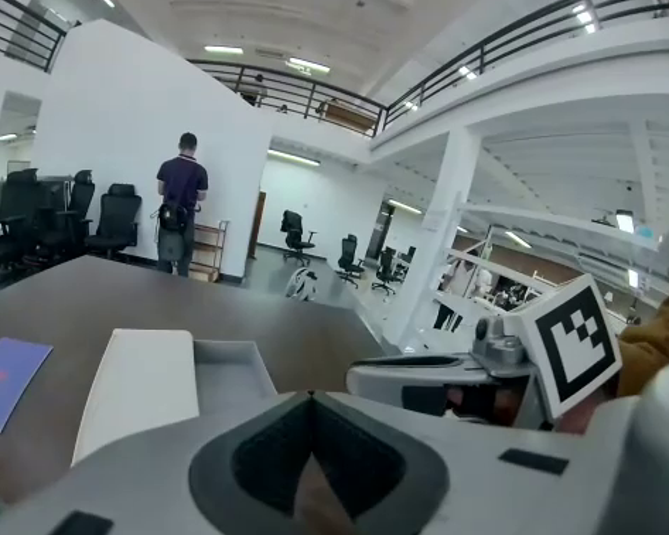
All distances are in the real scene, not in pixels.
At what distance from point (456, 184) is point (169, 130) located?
10.608 feet

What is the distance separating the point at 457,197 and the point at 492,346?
2.296 metres

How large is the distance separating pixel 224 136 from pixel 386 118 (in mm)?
3365

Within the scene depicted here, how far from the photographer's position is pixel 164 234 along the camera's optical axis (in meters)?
1.595

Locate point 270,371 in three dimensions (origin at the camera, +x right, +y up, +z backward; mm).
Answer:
(-132, -221, -406)

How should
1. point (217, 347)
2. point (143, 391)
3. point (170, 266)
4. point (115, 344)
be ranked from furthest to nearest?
point (170, 266) → point (217, 347) → point (115, 344) → point (143, 391)

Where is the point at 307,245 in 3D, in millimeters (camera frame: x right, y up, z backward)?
(-594, 498, -4749)

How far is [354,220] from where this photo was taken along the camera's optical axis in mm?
5381

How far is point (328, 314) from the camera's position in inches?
30.98

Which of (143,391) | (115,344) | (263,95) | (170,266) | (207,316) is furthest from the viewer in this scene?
(263,95)

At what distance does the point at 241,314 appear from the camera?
58.5 centimetres

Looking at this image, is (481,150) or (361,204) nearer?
(481,150)

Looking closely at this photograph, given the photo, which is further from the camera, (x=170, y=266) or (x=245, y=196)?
(x=245, y=196)

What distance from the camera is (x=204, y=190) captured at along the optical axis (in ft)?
6.009

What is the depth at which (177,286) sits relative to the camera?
1.986 feet

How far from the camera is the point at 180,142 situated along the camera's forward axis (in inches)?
60.23

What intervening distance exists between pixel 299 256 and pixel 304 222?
2.779 feet

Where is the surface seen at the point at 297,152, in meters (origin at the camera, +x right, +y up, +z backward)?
(-0.780, 2.651, -4.561)

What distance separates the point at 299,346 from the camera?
0.535m

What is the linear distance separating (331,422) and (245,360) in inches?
15.00

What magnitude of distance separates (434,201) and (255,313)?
2190 millimetres

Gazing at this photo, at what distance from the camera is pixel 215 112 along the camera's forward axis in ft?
6.706

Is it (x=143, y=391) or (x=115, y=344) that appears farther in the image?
(x=115, y=344)
